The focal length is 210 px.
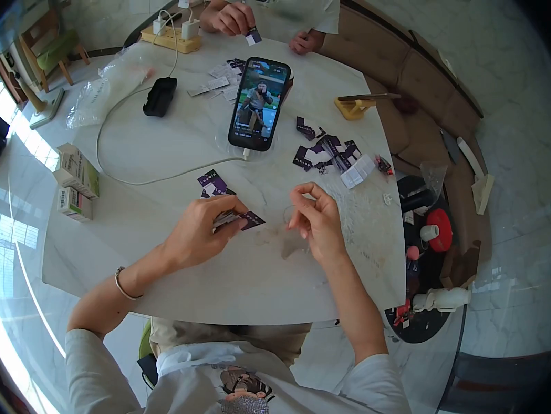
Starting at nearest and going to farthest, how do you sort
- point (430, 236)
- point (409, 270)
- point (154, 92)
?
point (154, 92) < point (409, 270) < point (430, 236)

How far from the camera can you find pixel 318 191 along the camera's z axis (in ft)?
1.050

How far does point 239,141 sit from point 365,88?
22.75 inches

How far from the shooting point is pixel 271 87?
0.326 m

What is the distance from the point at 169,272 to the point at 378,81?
2023mm

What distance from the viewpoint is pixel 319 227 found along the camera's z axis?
29.1 cm

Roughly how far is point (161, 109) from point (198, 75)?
5.62 inches

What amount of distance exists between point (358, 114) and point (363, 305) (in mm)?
480

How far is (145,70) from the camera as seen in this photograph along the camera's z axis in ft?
1.137

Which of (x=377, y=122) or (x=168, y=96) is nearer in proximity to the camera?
(x=168, y=96)

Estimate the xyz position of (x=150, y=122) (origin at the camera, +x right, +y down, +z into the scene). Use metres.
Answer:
(-0.241, -0.167, 0.337)

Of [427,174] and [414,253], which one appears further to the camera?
[427,174]

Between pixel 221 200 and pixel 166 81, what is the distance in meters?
0.335

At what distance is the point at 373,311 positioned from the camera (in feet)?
1.069

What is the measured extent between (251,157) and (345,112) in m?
0.310

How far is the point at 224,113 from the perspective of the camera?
40.5 centimetres

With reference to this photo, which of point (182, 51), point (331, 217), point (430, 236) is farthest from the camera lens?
point (430, 236)

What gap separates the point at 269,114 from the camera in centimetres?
34.7

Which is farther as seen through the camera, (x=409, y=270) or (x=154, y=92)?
(x=409, y=270)

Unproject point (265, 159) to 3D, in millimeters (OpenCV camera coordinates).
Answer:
(-19, -91, 399)

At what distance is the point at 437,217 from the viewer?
1.073 metres

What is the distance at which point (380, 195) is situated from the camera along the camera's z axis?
471 millimetres

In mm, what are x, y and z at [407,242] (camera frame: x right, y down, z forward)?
(711, 187, 959)
